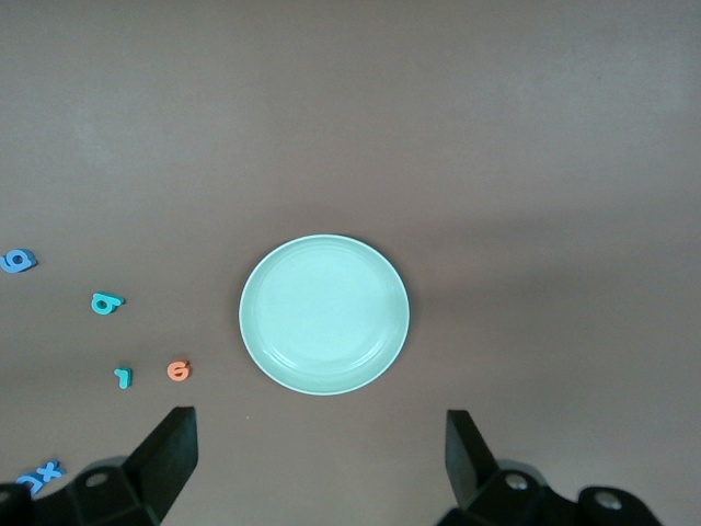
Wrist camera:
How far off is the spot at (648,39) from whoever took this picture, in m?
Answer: 0.470m
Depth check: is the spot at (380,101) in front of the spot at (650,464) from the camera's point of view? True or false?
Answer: true
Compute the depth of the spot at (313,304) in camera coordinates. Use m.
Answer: 0.514m
